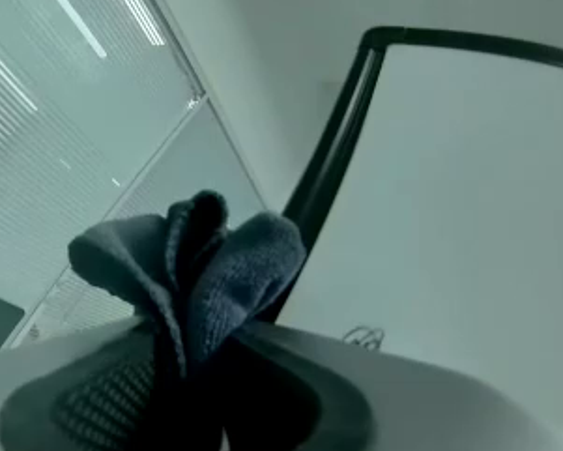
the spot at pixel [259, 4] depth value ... 1.488 m.
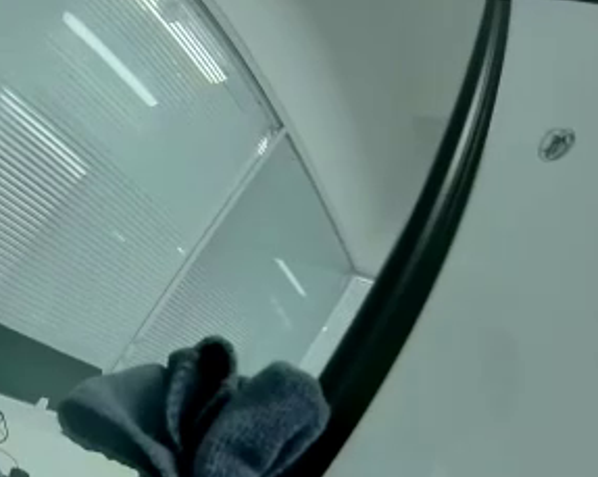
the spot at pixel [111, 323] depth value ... 0.995 m.
